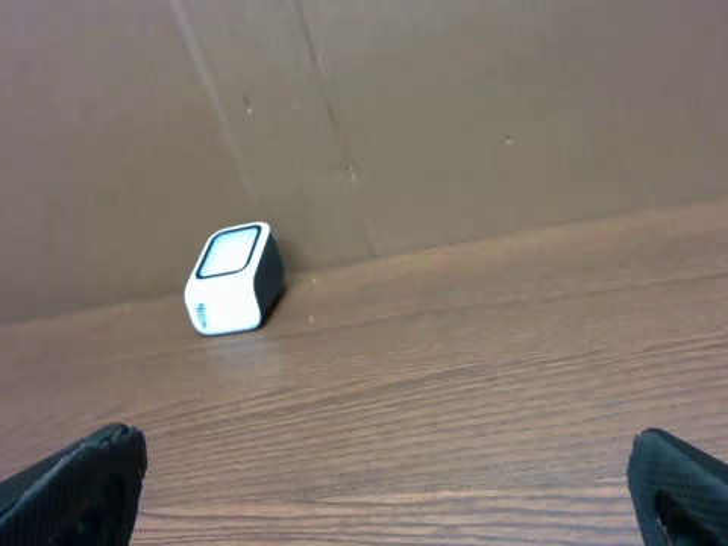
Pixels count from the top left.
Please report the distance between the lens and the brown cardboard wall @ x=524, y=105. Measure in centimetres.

Its depth is about 55cm.

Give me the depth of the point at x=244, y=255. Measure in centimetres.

Looks like 59cm.

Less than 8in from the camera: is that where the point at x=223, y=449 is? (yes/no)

no

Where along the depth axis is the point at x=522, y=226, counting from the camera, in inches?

The depth is 24in.

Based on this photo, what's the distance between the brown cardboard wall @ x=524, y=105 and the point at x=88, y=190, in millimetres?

606mm

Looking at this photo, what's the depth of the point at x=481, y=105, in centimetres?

About 56cm.

